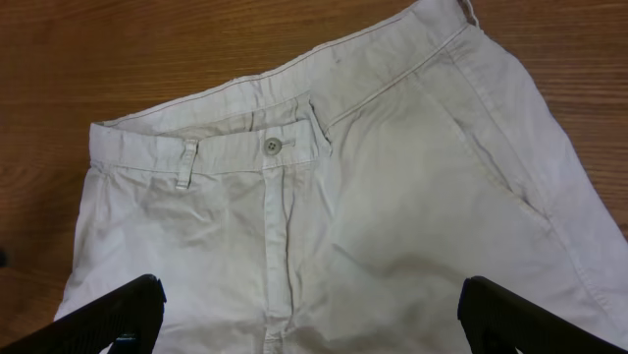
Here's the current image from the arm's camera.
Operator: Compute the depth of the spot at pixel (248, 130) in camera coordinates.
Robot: 32.6 cm
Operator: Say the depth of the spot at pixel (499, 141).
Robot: 25.8 cm
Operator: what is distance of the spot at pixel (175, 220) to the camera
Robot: 32.2 cm
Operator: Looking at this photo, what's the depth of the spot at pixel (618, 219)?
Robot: 23.4 cm
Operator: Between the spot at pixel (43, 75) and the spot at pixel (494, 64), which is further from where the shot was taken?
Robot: the spot at pixel (43, 75)
